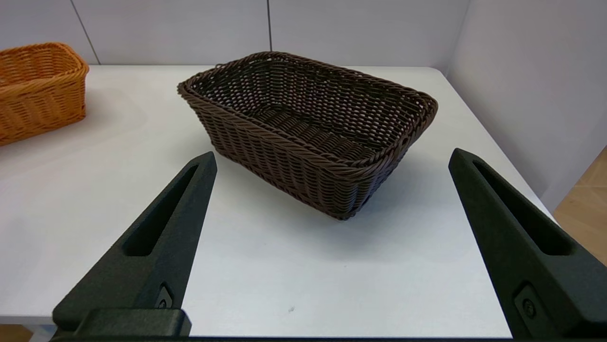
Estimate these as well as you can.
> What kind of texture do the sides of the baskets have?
They have a woven, wicker-like texture.
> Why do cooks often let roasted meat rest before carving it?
Resting helps the meat hold on to its juices when it is cut.
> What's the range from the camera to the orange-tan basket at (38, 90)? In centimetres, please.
approximately 44.6 cm
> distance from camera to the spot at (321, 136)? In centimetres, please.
approximately 46.2 cm
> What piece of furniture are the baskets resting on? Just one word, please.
Table
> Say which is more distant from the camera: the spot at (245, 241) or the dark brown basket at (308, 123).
the dark brown basket at (308, 123)
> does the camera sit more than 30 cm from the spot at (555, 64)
yes
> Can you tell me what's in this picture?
Two woven baskets, one dark brown and one orange-tan, sit on a white table in front of a robot gripper's two black fingers.
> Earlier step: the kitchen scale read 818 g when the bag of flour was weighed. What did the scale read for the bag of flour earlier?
The scale read 818 g.
